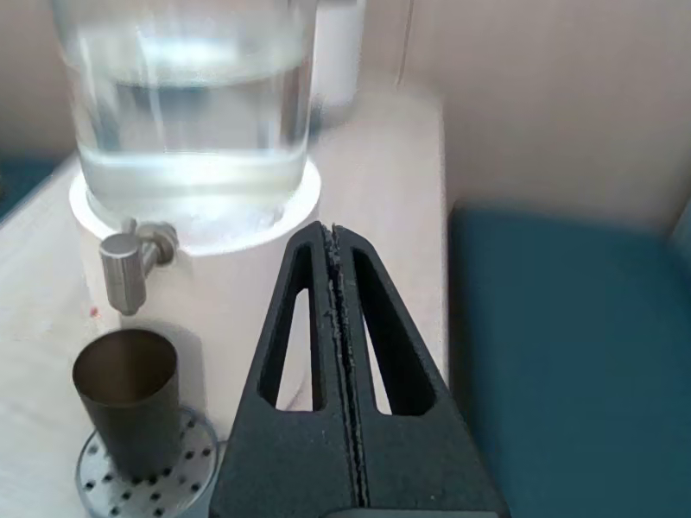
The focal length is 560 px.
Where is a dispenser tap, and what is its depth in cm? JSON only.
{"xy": [137, 249], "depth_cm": 35.4}
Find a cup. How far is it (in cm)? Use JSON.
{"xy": [125, 366], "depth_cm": 43.7}
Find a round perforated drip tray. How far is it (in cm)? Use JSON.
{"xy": [148, 513], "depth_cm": 43.6}
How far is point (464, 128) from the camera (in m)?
1.295
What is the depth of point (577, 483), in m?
0.832
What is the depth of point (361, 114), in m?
1.143
